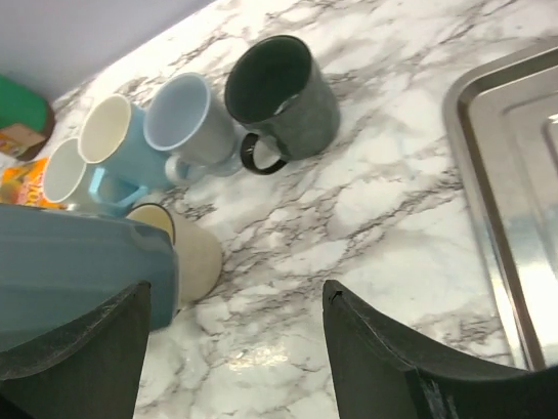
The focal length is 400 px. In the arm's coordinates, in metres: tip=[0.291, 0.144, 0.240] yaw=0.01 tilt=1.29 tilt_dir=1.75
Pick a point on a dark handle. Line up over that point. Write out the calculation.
Dark handle: pixel (248, 143)
Spot straight below the gripper: (385, 347)
Error right in the image ≈ -0.078 m
Error up in the image ≈ 0.176 m
Image right, in the arm's axes = (cos(yaw), sin(yaw)) = (cos(0.01), sin(0.01)) = (1.000, 0.010)
Image up, in the arm's axes = (-sin(yaw), cos(yaw)) = (-0.010, 1.000)
Move = error right * image right + error up * image up = -0.078 * (1.000, 0.010) + 0.176 * (-0.010, 1.000) = (-0.080, 0.175) m
Goal = tip + move = (0.291, 0.144) + (-0.080, 0.175) = (0.211, 0.319) m
Distance to move = sqrt((-0.080)^2 + 0.175^2) = 0.192 m
Already lined up (within 0.02 m)? 0.192 >= 0.02, so no
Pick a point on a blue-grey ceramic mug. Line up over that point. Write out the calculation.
Blue-grey ceramic mug: pixel (16, 271)
Spot straight below the gripper: (385, 347)
Error right in the image ≈ -0.100 m
Error up in the image ≈ 0.017 m
Image right, in the arm's axes = (cos(yaw), sin(yaw)) = (cos(0.01), sin(0.01)) = (1.000, 0.010)
Image up, in the arm's axes = (-sin(yaw), cos(yaw)) = (-0.010, 1.000)
Move = error right * image right + error up * image up = -0.100 * (1.000, 0.010) + 0.017 * (-0.010, 1.000) = (-0.100, 0.016) m
Goal = tip + move = (0.291, 0.144) + (-0.100, 0.016) = (0.191, 0.160) m
Distance to move = sqrt((-0.100)^2 + 0.016^2) = 0.101 m
Already lined up (within 0.02 m)? 0.101 >= 0.02, so no
